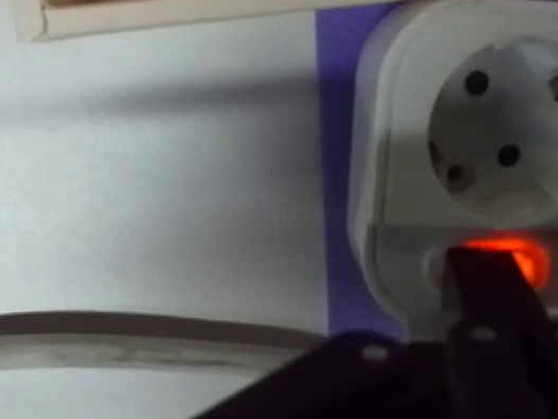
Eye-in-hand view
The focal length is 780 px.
What's the distance from my viewpoint to the spot at pixel (241, 311) in metres? Leave out the unit.
Answer:
0.208
What's the distance from my viewpoint to the spot at pixel (235, 234) in metres? Leave out the unit.
Answer:
0.203
What's the distance from my viewpoint to the spot at pixel (384, 97) in metres? Leave out the unit.
Answer:
0.160
What's the distance from my viewpoint to the spot at pixel (473, 23) in metres? Leave out the unit.
Answer:
0.157
What's the distance from my viewpoint to the spot at pixel (450, 231) in metres? Leave out the unit.
Answer:
0.169
